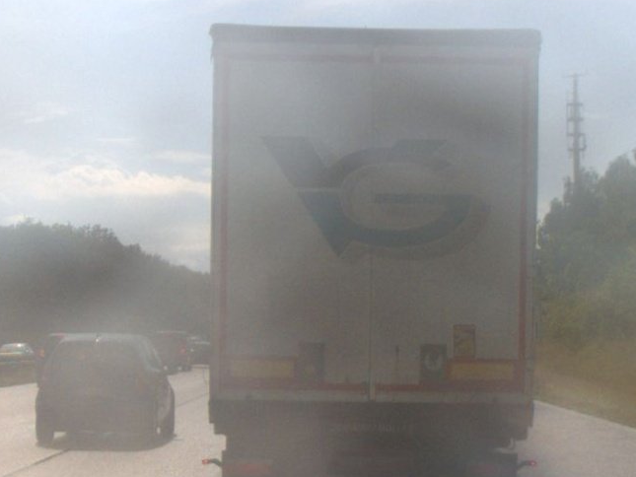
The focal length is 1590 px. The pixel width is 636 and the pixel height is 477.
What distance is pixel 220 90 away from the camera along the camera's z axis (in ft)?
41.1

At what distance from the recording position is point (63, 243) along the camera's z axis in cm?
1211

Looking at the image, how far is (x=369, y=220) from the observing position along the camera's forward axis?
12.3 metres

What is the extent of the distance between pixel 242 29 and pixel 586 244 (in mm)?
3103

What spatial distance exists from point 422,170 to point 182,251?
1.94m

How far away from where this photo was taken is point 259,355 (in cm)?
1224

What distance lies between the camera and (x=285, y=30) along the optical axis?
12520mm

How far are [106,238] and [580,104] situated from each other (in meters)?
3.72

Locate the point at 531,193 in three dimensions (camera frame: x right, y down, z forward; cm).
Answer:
(164, -33, 1225)

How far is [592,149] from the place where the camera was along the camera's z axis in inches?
472

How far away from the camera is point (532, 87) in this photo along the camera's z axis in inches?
484

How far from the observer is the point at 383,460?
489 inches

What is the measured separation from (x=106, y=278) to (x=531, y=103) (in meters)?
3.50

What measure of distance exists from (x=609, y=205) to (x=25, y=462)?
32.4 ft

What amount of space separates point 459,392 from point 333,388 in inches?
38.2

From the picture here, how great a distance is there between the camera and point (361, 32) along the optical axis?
12.5 m

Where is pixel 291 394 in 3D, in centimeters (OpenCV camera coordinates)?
(-21, 115, 1227)

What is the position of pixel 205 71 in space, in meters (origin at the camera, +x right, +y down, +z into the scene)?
(-0.85, -1.20, 12.22)
